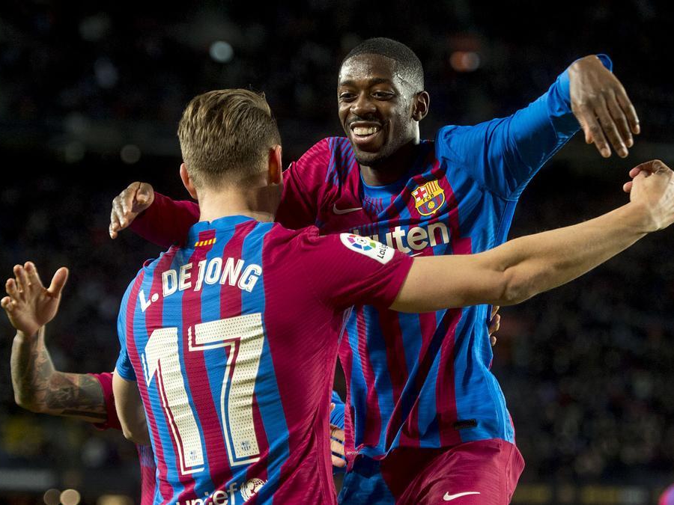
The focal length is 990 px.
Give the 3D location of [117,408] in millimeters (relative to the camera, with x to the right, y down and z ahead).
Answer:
(-930, 662, 4191)

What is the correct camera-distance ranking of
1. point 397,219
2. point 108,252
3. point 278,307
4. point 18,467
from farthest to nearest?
point 108,252, point 18,467, point 397,219, point 278,307

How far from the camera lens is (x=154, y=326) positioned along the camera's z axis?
10.7ft

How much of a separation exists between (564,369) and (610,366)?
0.97 m

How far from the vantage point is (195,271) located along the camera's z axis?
3.22 meters

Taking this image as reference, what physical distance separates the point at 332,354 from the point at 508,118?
4.34 ft

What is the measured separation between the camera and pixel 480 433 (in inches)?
158

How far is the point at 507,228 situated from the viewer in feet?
14.0

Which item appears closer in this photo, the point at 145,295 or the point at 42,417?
the point at 145,295

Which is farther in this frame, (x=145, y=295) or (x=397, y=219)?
(x=397, y=219)

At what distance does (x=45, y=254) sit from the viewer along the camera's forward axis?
18.5m

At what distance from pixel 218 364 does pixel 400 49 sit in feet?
6.15

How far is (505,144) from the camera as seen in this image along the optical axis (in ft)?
12.9

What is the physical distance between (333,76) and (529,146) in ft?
60.2

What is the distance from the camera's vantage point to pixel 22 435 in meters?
15.3

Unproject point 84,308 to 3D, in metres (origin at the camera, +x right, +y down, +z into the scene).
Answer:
(-4.39, 0.98, 17.25)

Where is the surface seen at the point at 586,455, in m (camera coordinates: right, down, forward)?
(4.29, 3.50, 17.22)

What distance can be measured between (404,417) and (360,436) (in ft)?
0.75

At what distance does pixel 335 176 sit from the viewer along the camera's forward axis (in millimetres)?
4426

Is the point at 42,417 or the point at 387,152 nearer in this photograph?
the point at 387,152

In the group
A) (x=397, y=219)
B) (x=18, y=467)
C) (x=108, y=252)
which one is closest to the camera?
(x=397, y=219)

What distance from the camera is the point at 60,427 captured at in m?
15.7

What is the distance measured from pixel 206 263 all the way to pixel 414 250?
1.18 meters
